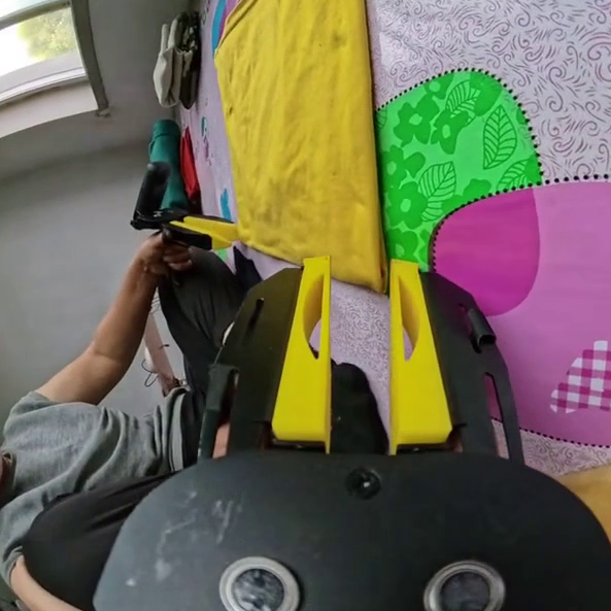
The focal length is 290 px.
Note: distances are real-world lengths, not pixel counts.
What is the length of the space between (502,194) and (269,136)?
245 mm

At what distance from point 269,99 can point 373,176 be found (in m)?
0.179

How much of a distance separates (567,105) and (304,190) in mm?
200

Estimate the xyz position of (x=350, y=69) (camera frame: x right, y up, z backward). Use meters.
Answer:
(0.023, 0.150, -0.144)

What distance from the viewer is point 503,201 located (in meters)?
0.102

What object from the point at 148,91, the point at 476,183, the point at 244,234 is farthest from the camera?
the point at 148,91

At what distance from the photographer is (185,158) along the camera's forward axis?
953 mm

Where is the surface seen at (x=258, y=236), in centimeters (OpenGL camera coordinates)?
(-6.6, 9.2, -38.8)

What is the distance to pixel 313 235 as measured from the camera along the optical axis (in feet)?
0.810

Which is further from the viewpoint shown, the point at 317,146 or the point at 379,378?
the point at 379,378

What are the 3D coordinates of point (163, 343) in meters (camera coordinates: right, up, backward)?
(-0.890, -0.255, -1.736)

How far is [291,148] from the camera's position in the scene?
23.0cm

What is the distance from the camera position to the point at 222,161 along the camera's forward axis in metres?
0.558

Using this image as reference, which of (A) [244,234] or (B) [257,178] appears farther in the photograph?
(A) [244,234]

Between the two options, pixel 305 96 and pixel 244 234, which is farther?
pixel 244 234

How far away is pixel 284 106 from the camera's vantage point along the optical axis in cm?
22.1

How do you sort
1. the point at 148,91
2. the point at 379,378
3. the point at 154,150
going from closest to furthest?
the point at 379,378
the point at 154,150
the point at 148,91

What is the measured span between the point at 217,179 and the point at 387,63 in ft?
1.936

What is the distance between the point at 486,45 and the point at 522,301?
0.122 m

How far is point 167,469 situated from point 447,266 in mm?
537

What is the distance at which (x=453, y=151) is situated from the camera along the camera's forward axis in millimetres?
116

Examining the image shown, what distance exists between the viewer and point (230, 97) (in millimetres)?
357

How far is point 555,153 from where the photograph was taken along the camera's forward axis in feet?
0.237
